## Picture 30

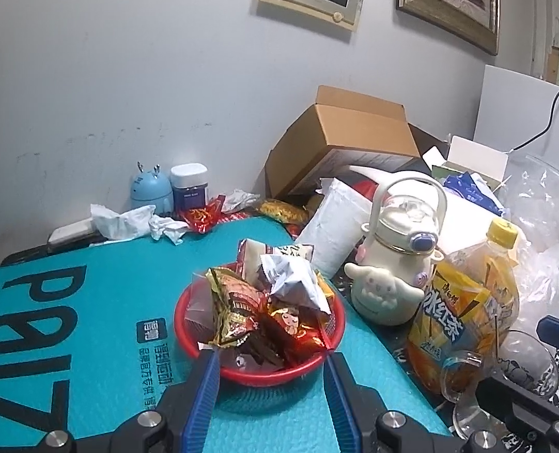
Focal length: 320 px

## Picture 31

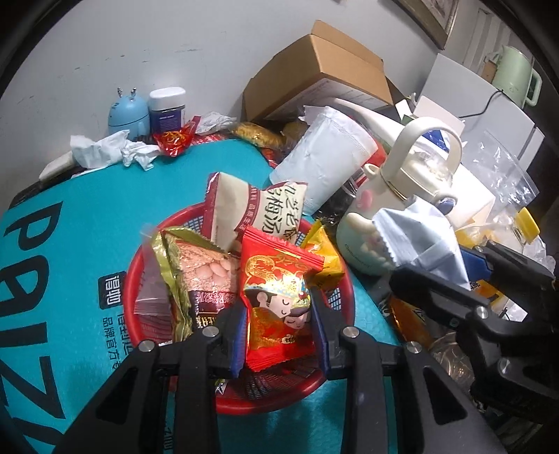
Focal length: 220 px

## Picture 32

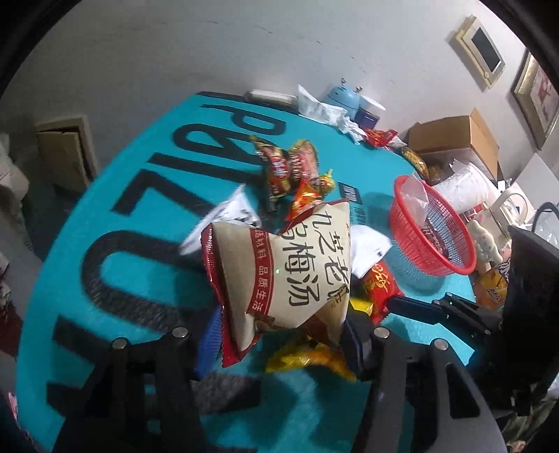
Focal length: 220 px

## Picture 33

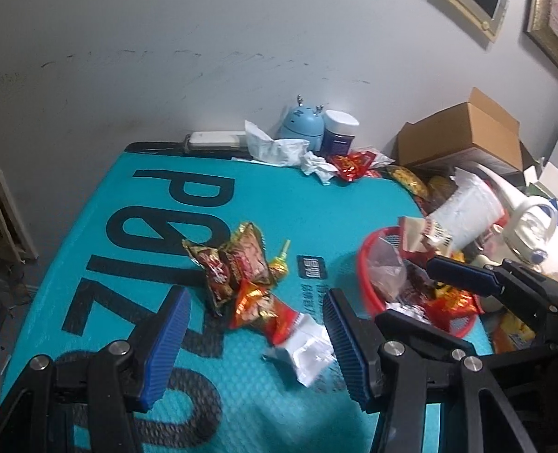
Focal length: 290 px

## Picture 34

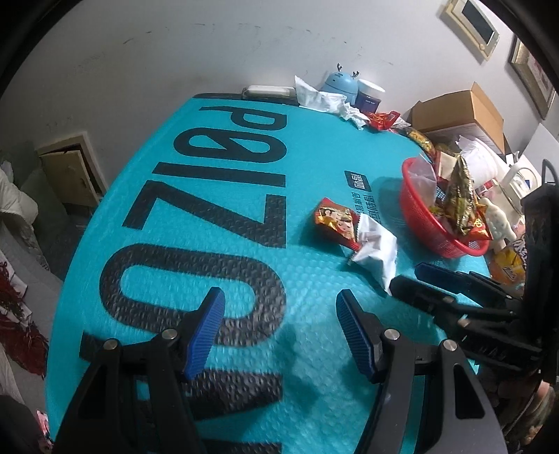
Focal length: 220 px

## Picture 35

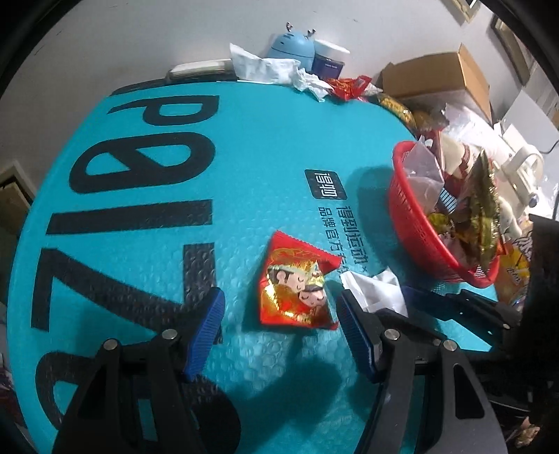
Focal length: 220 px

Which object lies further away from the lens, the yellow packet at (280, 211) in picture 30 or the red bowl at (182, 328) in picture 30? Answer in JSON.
{"value": "yellow packet"}
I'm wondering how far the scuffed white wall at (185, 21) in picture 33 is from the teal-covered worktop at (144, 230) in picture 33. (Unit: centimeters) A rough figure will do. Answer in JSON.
{"value_cm": 39}
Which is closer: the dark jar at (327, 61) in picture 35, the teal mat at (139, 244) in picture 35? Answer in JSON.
{"value": "teal mat"}
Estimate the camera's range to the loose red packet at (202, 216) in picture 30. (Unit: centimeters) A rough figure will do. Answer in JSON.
{"value_cm": 56}
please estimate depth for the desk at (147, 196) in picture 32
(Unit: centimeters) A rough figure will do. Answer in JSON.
{"value_cm": 20}
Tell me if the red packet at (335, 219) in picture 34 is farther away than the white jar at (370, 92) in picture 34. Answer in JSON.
{"value": false}
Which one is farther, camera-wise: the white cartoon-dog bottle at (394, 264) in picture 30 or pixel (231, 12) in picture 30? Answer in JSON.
{"value": "pixel (231, 12) in picture 30"}
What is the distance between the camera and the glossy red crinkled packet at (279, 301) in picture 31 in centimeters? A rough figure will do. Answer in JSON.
{"value_cm": 10}
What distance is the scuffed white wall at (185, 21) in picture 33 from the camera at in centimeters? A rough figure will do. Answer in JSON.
{"value_cm": 41}
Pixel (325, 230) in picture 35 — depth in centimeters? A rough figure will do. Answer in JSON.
{"value_cm": 18}
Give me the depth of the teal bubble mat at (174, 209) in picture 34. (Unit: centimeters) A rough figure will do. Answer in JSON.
{"value_cm": 21}
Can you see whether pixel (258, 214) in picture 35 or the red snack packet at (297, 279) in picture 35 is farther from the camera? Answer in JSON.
{"value": "pixel (258, 214) in picture 35"}
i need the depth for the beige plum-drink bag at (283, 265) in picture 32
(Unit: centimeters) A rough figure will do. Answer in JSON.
{"value_cm": 9}
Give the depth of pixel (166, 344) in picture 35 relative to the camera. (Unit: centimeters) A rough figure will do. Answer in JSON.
{"value_cm": 7}
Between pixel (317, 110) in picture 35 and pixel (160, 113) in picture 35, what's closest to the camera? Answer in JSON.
{"value": "pixel (160, 113) in picture 35"}
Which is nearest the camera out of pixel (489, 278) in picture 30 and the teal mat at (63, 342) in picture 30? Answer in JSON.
{"value": "pixel (489, 278) in picture 30"}
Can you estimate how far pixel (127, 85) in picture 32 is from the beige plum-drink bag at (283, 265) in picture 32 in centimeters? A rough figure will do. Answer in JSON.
{"value_cm": 69}
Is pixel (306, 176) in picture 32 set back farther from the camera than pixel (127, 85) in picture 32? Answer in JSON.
{"value": false}
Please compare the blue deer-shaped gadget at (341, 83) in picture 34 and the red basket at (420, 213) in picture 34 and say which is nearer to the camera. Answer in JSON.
{"value": "red basket"}
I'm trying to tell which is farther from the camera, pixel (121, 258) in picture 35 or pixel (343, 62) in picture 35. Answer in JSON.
{"value": "pixel (343, 62) in picture 35"}
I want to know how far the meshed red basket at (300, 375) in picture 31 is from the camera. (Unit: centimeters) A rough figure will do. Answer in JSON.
{"value_cm": 13}
